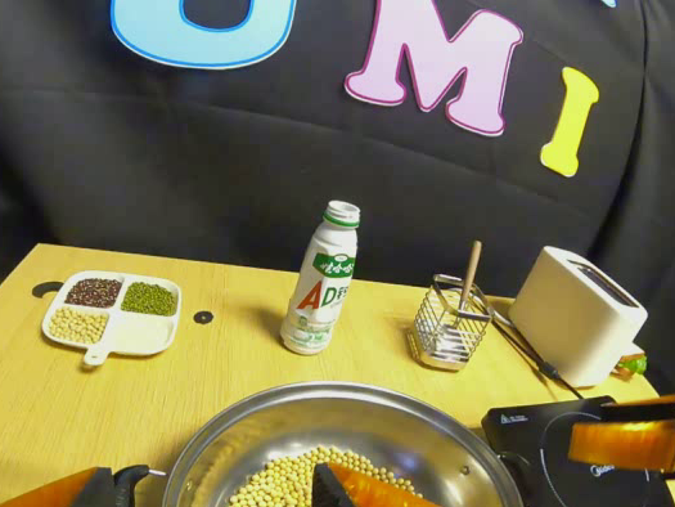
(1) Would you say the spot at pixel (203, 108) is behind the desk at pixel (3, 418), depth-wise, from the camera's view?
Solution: yes
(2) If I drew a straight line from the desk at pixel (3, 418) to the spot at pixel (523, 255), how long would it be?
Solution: 108 centimetres
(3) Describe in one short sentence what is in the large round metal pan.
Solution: Pale yellow beans are in the large round metal pan.
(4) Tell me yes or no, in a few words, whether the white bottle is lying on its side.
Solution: No, it's standing up.
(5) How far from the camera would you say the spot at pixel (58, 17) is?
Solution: 43 centimetres
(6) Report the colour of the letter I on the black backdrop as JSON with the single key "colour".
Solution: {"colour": "yellow"}
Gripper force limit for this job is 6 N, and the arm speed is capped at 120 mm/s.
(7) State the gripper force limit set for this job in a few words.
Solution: 6 N
